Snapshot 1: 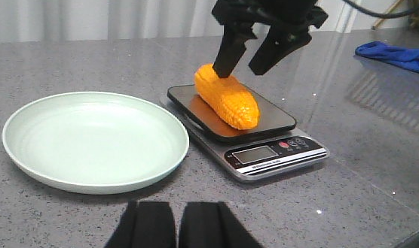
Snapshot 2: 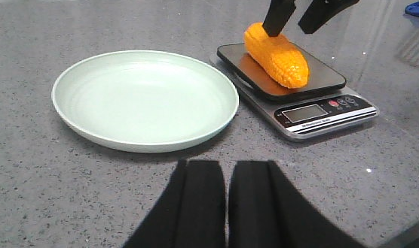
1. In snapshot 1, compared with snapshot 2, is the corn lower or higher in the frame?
lower
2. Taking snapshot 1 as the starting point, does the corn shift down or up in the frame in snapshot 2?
up
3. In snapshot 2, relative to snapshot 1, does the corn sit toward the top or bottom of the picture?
top
